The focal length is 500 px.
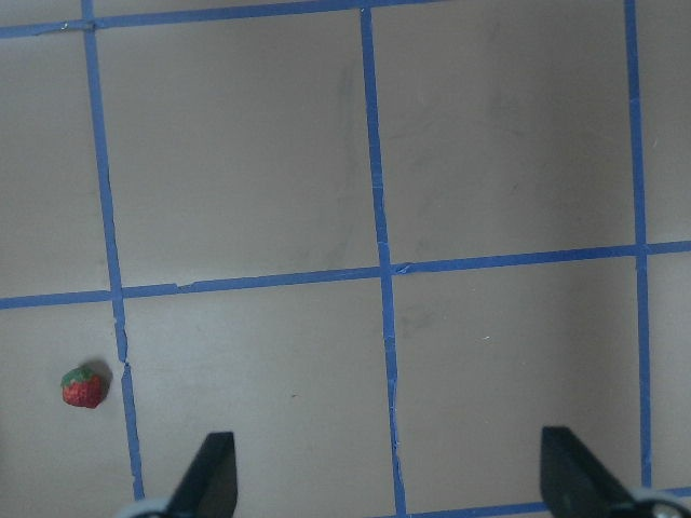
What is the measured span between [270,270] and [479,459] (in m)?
0.26

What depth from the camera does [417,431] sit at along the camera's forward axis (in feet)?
1.52

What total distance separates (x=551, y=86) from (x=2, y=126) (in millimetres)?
488

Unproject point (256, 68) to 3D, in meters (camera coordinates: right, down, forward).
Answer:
(-0.080, -0.170, 0.441)

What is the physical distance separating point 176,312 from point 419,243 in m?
0.23

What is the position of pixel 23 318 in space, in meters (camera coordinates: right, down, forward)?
(-0.292, 0.052, 0.450)

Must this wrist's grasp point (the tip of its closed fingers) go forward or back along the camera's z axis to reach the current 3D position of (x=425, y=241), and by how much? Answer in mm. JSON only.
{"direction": "forward", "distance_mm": 293}

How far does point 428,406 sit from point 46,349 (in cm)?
35.1

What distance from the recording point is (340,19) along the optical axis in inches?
17.33

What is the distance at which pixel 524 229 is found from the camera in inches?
17.90

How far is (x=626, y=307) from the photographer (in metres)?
0.46

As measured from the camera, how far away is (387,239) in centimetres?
45.3

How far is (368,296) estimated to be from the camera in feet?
1.50

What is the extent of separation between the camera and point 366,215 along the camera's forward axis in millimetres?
451

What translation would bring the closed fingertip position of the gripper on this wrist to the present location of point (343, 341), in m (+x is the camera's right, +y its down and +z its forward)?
(-0.015, 0.016, 0.297)

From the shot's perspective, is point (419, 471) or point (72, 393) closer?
point (72, 393)

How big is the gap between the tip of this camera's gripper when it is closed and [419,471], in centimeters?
34.0

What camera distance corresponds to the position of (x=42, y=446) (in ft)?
1.50

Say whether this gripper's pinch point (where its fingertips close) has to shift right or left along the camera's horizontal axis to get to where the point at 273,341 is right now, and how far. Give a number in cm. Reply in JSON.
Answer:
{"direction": "left", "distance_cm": 7.9}

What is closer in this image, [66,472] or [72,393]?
[72,393]

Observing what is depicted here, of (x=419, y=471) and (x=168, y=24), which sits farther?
(x=419, y=471)

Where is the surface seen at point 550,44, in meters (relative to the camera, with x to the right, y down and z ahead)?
(0.181, -0.192, 0.445)

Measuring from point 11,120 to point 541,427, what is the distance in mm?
554

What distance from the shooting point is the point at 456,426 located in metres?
0.47

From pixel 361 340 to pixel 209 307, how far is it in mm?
140
